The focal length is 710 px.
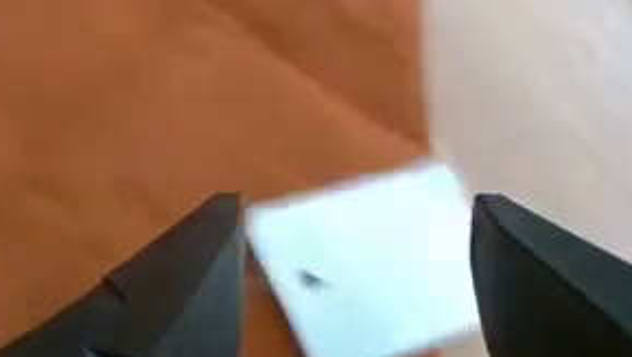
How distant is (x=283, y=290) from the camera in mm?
143

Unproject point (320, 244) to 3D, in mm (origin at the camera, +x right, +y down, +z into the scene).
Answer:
(1, 13, 151)

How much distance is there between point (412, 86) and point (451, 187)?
2.8 centimetres

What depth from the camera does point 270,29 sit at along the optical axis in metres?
0.168

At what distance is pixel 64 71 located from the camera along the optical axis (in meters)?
0.139

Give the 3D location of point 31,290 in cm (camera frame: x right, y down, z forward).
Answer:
(-4.8, 1.9, 12.2)

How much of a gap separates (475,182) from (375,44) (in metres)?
0.043

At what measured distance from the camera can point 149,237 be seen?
0.443 feet

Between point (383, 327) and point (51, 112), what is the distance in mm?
79

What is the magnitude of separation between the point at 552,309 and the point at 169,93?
9.4cm

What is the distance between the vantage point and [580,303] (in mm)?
76

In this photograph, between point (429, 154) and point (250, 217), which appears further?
point (429, 154)

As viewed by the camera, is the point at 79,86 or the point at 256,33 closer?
the point at 79,86

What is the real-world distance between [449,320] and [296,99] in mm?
60

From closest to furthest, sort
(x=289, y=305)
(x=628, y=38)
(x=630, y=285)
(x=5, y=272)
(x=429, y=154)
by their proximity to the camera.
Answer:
(x=630, y=285) → (x=5, y=272) → (x=289, y=305) → (x=429, y=154) → (x=628, y=38)

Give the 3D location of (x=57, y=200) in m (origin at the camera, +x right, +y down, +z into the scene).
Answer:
(-0.047, 0.004, 0.129)

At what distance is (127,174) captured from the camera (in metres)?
0.138

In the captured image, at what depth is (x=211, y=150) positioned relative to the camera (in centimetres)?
14.8

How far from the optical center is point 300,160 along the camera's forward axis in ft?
0.517

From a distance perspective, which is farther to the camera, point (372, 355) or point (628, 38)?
point (628, 38)

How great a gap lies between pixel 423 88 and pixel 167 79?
70mm

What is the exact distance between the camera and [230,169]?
5.84 inches

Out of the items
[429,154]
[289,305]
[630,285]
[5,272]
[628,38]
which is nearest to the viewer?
[630,285]
